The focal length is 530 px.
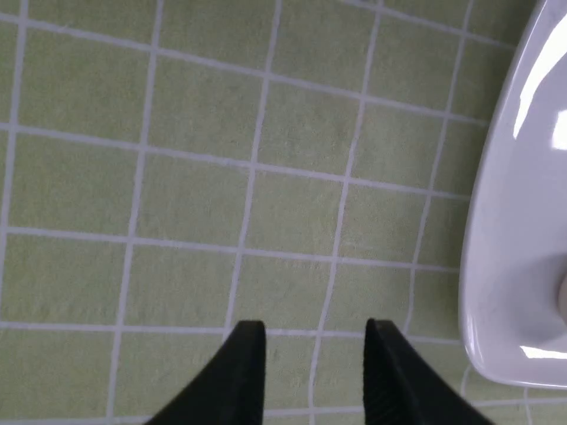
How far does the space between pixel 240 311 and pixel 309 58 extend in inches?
4.83

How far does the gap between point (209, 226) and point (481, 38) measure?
16.6cm

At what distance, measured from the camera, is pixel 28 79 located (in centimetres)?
20.9

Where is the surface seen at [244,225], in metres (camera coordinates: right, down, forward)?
(-0.018, 0.006, 0.247)

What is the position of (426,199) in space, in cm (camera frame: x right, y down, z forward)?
(7.4, -0.7, 27.7)

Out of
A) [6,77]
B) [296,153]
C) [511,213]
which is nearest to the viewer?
[6,77]

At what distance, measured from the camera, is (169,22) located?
0.22 metres

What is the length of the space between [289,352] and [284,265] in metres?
0.04

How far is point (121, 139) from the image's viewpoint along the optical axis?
0.22m

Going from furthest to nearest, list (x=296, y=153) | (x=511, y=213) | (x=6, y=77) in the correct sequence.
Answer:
1. (x=511, y=213)
2. (x=296, y=153)
3. (x=6, y=77)

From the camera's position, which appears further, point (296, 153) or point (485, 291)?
point (485, 291)

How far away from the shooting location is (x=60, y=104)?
0.21m

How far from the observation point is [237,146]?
240 mm

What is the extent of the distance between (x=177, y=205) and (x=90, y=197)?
0.04m

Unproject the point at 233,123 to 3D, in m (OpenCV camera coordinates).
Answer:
(-0.022, -0.039, 0.238)

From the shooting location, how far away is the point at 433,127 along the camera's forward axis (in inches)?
10.64

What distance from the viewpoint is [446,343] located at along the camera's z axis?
0.30 metres

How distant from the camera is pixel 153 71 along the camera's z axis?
0.731 ft

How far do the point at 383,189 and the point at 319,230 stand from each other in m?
0.04

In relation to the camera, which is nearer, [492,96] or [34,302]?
[34,302]

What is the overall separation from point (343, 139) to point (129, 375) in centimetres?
14.7

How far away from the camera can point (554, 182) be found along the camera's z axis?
29.1 cm

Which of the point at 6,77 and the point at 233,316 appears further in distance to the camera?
the point at 233,316
